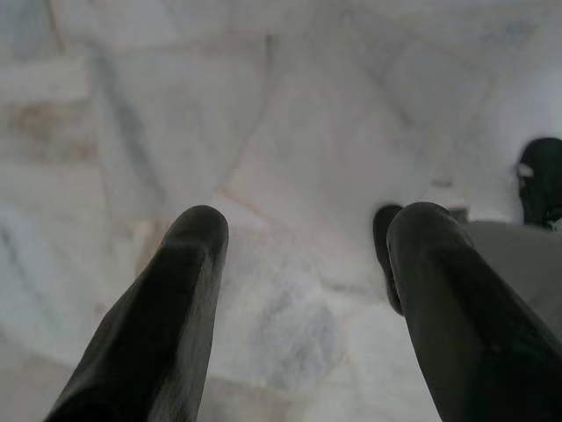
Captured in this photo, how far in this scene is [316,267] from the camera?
0.630m

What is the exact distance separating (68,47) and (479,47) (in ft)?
2.301

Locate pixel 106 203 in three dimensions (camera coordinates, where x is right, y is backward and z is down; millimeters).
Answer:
(-339, -683, -13)

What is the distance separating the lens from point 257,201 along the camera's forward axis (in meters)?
0.628

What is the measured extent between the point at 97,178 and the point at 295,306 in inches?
17.45

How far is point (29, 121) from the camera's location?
2.258 ft

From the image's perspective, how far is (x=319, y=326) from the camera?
25.40 inches

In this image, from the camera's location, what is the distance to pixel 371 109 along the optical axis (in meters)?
0.577

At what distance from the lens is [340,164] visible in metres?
0.598

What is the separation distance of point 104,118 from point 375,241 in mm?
536

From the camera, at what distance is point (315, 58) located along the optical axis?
1.900 feet

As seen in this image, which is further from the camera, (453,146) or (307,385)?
(307,385)

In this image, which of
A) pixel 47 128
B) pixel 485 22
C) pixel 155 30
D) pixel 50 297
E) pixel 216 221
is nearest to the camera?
pixel 216 221

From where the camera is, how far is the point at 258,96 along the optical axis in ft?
1.974

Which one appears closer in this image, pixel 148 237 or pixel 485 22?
pixel 485 22

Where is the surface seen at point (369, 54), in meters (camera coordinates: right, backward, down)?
(0.137, -0.566, -0.248)

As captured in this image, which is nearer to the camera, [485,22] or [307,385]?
[485,22]

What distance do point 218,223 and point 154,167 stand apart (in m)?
0.600

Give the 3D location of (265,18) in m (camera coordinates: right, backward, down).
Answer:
(-0.029, -0.583, -0.313)

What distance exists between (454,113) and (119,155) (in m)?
0.584

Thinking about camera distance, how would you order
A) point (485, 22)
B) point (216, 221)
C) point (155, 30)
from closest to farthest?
point (216, 221) < point (485, 22) < point (155, 30)

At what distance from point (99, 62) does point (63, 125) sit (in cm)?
13.9

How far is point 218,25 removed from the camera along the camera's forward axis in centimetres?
59.6
